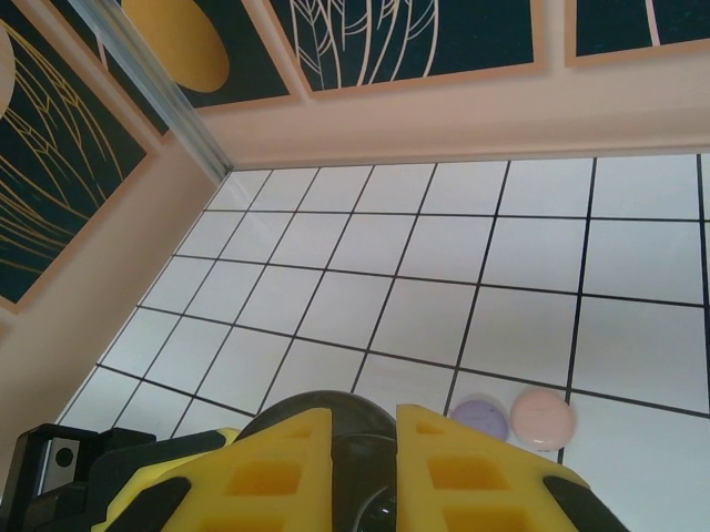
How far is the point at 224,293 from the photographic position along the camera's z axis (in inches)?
24.42

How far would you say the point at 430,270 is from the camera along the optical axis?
0.512m

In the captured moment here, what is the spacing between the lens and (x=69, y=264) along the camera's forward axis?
2.130ft

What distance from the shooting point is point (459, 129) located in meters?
0.604

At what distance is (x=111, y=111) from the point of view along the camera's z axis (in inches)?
27.05

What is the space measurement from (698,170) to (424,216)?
0.299m

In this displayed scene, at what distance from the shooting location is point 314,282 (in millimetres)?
570

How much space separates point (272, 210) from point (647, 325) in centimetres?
52.2

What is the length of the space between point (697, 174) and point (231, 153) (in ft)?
2.372

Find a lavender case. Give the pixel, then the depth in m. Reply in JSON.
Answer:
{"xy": [479, 419], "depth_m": 0.373}

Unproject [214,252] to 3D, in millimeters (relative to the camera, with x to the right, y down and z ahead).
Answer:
(-220, -29, 687)

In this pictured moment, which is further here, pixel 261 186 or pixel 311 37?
pixel 261 186

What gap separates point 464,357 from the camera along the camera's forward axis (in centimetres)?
43.4

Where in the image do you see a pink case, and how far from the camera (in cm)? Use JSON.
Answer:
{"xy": [541, 419], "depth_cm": 35.5}

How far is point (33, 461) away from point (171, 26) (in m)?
0.682

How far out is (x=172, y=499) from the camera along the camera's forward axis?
0.059 m

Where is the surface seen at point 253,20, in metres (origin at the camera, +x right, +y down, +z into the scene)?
(-0.136, -0.337, 0.585)

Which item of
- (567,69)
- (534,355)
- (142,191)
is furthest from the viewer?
(142,191)

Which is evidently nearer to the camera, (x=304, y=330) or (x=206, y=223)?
(x=304, y=330)
